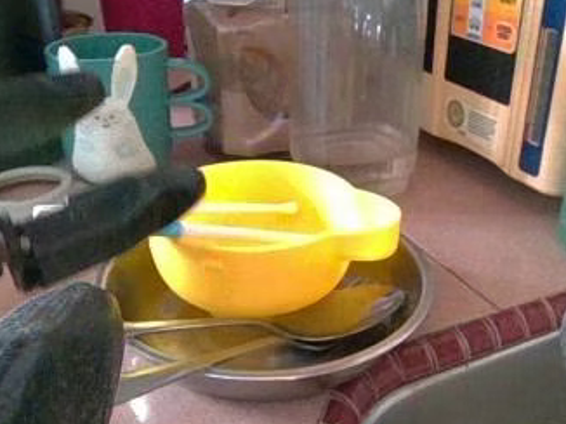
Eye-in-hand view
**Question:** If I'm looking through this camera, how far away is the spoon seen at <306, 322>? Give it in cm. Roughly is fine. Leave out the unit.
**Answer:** 33

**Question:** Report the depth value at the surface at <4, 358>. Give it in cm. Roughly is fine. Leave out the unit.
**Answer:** 7

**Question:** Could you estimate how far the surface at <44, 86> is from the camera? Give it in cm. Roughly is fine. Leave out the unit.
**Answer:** 26

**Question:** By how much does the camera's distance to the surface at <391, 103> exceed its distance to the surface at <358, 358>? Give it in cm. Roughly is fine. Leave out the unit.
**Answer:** 17

